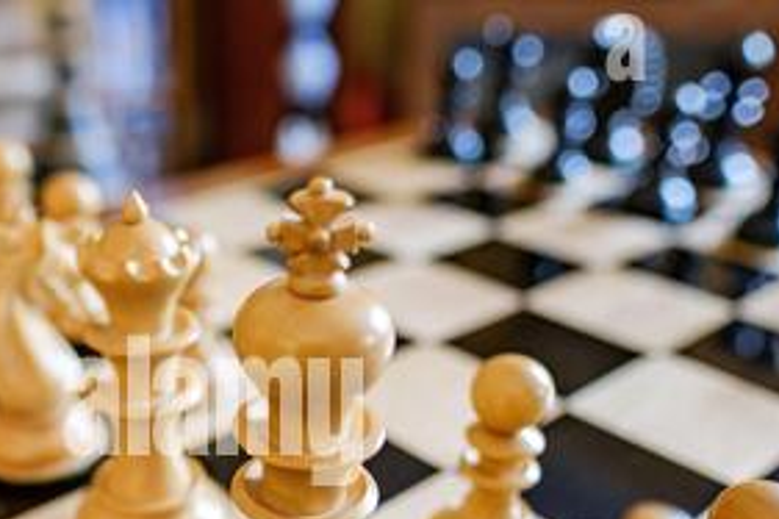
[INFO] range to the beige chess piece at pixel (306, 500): 23.3 cm
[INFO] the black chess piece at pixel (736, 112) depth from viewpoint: 46.1 cm
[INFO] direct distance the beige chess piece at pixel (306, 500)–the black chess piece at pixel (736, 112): 30.7 cm
